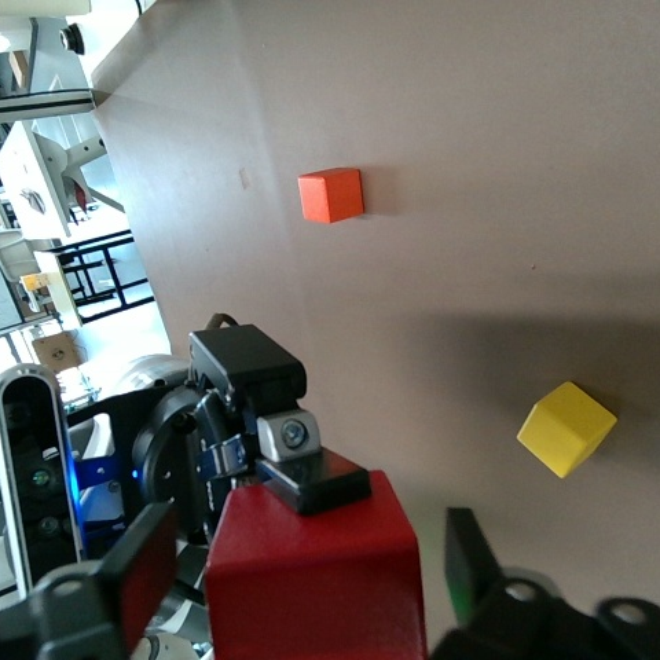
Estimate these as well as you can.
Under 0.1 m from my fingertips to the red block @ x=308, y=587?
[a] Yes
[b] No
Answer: a
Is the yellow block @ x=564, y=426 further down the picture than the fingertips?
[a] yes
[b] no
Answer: b
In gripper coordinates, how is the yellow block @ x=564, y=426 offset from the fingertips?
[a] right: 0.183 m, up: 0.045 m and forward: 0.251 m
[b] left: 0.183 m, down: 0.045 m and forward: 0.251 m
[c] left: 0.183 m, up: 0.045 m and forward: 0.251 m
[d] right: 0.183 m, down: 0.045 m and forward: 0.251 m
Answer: d
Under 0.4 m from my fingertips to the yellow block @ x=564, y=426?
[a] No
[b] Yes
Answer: b
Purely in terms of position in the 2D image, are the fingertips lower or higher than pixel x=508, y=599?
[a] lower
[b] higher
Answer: b
